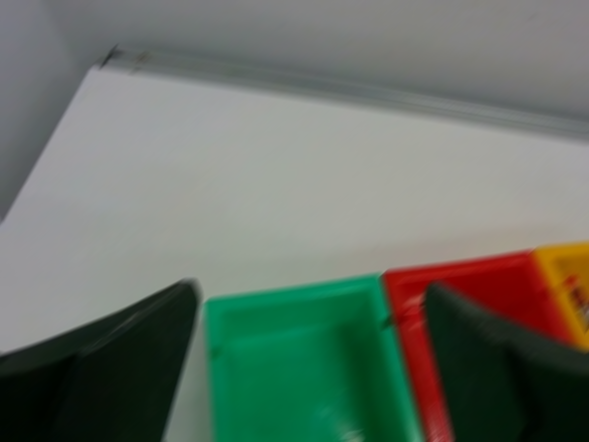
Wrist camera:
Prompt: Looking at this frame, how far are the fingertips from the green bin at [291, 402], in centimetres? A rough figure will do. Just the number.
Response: 18

